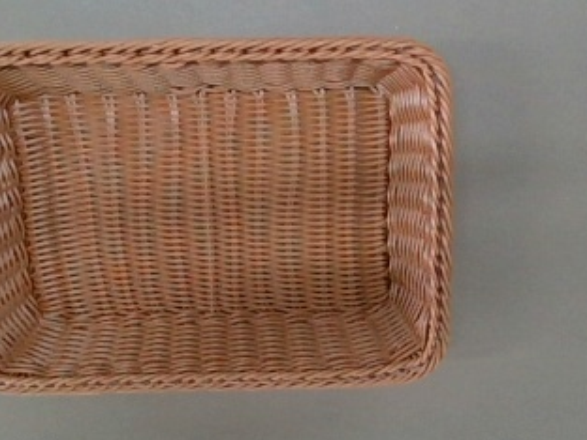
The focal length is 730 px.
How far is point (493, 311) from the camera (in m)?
0.58
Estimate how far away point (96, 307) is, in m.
0.56
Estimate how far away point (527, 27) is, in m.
0.54
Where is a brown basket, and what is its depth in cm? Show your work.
Location: (174, 215)
Edge pixels: (185, 42), (191, 388)
Size in the image = √((191 − 185)² + (388 − 42)²) = 346 px
Actual size ≈ 23.9 cm
Distance = focal length × actual size / size in the image = 730 × 23.9 / 346 = 50.4 cm
